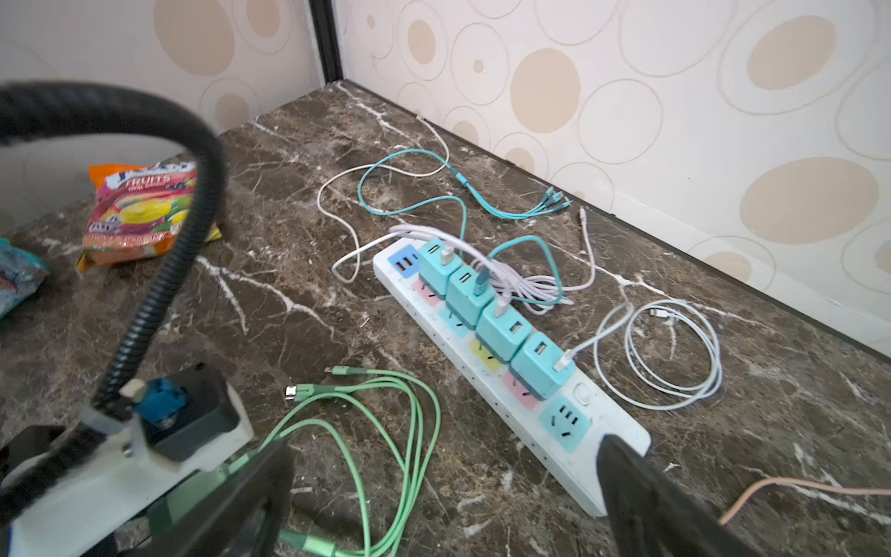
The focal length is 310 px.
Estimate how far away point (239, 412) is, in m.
0.166
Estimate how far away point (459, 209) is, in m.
0.442
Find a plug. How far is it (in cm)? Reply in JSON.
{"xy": [536, 360], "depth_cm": 24.6}
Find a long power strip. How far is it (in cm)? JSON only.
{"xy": [561, 437], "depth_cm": 25.8}
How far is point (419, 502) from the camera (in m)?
0.250
